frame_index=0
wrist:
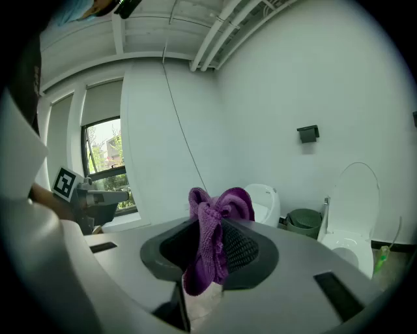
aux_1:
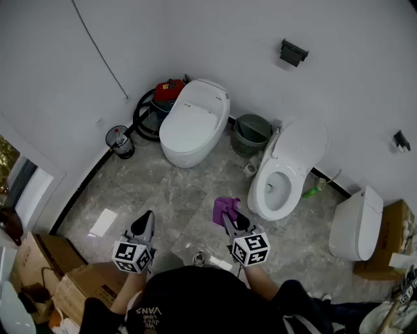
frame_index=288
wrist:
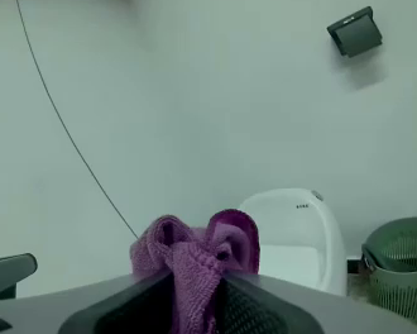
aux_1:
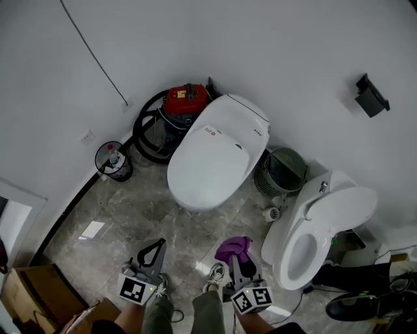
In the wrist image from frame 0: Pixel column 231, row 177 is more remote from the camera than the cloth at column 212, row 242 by 1.52 m.
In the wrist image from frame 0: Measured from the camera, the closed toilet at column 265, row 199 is 0.84 m away.
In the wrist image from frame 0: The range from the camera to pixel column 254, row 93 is 0.99 m.
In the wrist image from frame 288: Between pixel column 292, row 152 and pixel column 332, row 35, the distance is 0.54 m.
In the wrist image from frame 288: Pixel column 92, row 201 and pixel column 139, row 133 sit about 0.50 m from each other.
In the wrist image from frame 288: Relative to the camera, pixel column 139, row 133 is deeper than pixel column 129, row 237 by 0.18 m.
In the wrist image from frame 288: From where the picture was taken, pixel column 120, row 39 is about 1.16 m away.
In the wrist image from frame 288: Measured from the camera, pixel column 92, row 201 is 0.87 m away.
